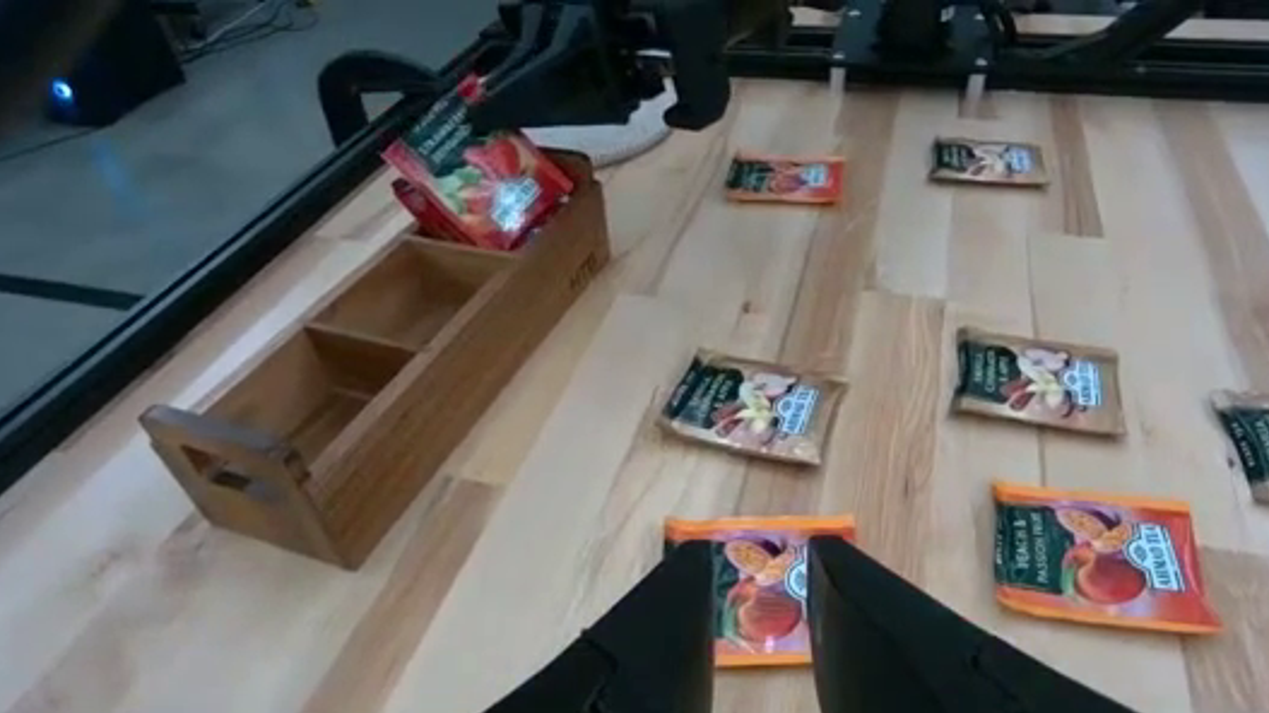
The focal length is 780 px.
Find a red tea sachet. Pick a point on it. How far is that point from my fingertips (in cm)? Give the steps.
Where the fingertips would meet: at (766, 577), depth ≈ 11.0 cm
Red tea sachet: at (487, 179), depth ≈ 39.5 cm
Forward = object depth - fingertip depth = 39.5 - 11.0 = 28.5 cm
Right of the fingertips ≈ -11.5 cm
Down from the fingertips ≈ -15.2 cm
Straight-line distance = sqrt(forward^2 + right^2 + down^2) = sqrt(28.5^2 + (-11.5)^2 + (-15.2)^2) = 34.3 cm
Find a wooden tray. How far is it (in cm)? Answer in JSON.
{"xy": [434, 362], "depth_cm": 32.7}
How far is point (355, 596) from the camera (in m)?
0.300
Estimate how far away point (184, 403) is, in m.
0.388
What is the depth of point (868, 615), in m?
0.079
